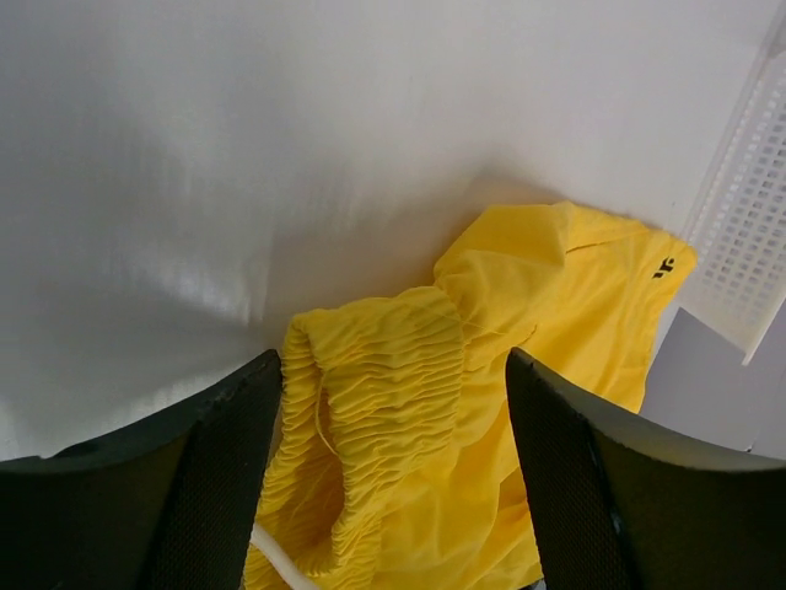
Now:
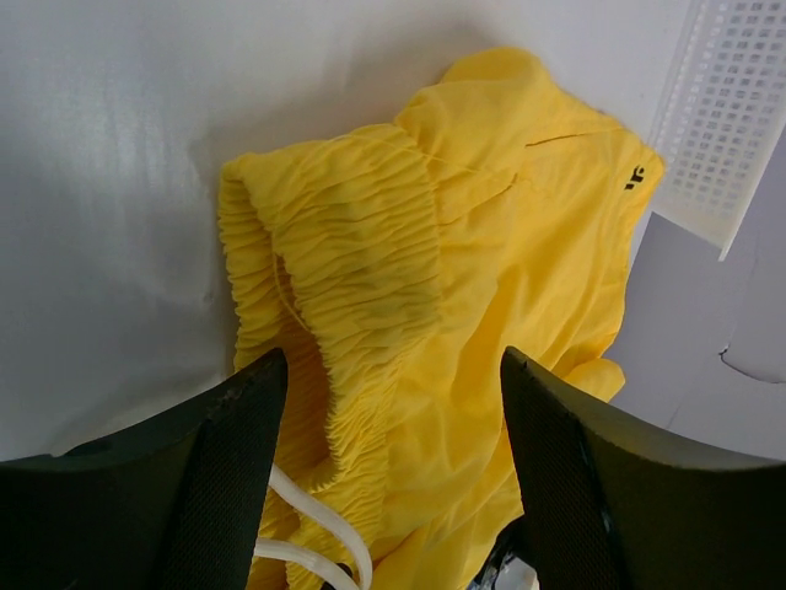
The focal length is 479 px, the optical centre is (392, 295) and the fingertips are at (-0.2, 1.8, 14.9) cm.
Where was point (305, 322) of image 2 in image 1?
[334, 447]
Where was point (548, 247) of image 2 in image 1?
[562, 342]
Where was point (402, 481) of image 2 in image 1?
[392, 564]
